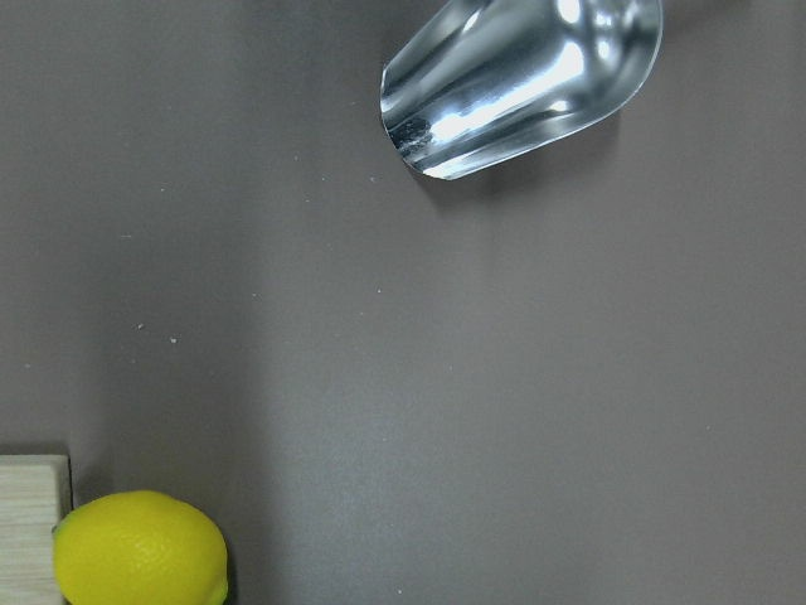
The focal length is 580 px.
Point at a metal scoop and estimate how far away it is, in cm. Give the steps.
Pixel: (499, 78)
Edge pixels: (382, 90), (637, 90)
Span in the image = 637 - 382 = 255 px
True span ≈ 13.1 cm
Distance from the camera = focal length * true span / span in the image = 580 * 13.1 / 255 = 29.8 cm
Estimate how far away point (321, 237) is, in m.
0.327
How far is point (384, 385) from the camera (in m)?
0.337
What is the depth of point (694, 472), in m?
0.358
